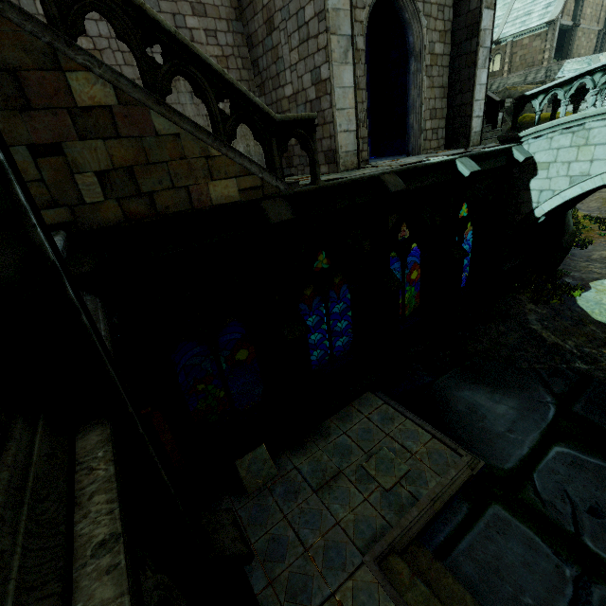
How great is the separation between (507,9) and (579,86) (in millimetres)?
41489

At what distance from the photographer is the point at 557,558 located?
18.0 ft

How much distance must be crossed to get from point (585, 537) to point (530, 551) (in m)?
1.11

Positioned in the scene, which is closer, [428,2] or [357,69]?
[357,69]

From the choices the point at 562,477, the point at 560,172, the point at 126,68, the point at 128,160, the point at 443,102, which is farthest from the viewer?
the point at 443,102

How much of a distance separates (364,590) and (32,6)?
1440 centimetres

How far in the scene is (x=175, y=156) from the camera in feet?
15.5

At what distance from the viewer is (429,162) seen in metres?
8.01

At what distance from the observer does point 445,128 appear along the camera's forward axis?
12.2 m

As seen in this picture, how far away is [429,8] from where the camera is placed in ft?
33.0

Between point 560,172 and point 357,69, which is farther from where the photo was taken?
point 560,172

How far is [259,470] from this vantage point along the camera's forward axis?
284 inches

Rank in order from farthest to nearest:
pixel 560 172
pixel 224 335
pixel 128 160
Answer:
1. pixel 224 335
2. pixel 560 172
3. pixel 128 160

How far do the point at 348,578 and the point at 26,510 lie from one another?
6.08 m

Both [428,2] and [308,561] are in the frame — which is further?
[428,2]

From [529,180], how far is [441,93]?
464 cm

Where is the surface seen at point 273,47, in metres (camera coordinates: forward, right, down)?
(9.10, -0.90, -7.67)

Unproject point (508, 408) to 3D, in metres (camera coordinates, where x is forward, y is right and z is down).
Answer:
(8.52, 5.79, 2.97)

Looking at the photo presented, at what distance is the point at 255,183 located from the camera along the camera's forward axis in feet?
18.2

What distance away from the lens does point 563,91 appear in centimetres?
930

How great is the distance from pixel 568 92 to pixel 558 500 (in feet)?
37.0

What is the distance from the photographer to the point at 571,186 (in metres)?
9.72

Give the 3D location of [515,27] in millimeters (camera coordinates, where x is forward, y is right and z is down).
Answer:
(36094, 25322, -32766)
